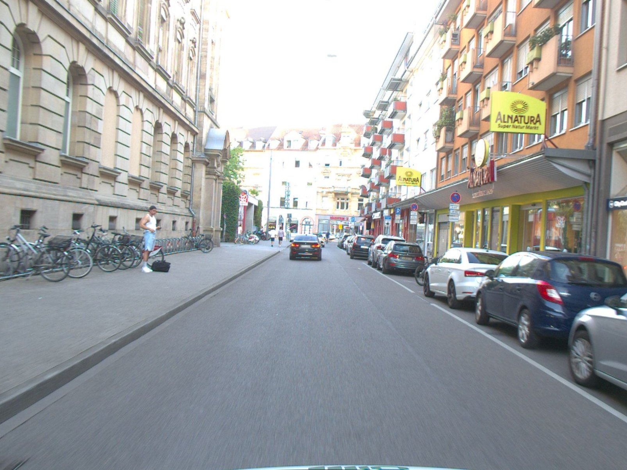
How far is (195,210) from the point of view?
3781cm

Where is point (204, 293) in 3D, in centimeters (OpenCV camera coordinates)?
(-244, 124, 1416)

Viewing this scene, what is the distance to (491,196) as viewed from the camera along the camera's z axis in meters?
28.1

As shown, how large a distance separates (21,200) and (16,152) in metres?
1.18

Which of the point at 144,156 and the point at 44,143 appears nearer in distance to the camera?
the point at 44,143

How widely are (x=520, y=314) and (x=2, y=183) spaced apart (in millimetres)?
11678

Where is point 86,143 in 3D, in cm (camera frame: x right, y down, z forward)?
(-720, -276, 2016)

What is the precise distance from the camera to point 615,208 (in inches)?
678

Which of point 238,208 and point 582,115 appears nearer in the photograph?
point 582,115

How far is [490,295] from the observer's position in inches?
463

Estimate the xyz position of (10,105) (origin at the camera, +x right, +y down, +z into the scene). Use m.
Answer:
(-7.22, -2.93, 15.19)

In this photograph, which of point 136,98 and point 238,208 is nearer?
point 136,98

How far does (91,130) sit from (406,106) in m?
41.1

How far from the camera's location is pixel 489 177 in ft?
74.5

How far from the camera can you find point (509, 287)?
10.7m

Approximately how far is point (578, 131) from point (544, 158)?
6.50ft

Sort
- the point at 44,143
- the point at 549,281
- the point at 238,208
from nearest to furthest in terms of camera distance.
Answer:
1. the point at 549,281
2. the point at 44,143
3. the point at 238,208

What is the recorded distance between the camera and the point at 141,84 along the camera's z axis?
25.3 meters

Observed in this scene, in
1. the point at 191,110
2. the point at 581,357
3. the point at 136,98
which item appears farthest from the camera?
the point at 191,110

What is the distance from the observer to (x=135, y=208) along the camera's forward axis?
25.2 metres

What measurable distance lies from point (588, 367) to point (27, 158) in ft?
46.6

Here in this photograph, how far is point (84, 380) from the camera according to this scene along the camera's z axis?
20.9 feet

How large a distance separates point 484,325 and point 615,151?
8346 millimetres
